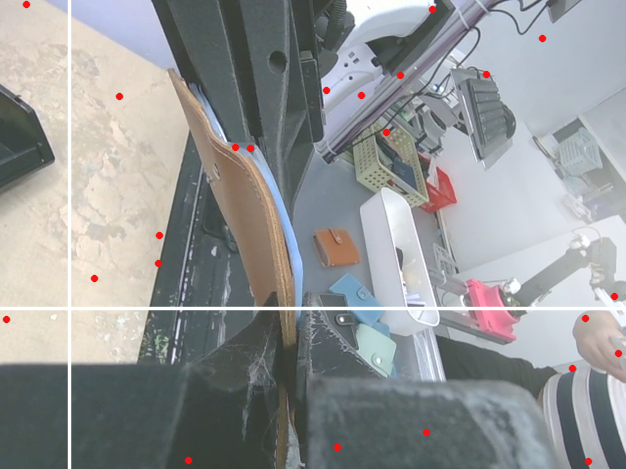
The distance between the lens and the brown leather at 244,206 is 13 cm.
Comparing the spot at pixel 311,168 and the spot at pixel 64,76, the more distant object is the spot at pixel 311,168.
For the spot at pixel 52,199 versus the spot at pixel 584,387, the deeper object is the spot at pixel 584,387.
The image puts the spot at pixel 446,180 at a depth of 329 cm.
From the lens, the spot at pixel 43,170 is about 49 cm away.
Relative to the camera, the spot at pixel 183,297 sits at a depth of 53 cm.
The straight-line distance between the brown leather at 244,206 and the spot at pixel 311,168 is 77 cm.
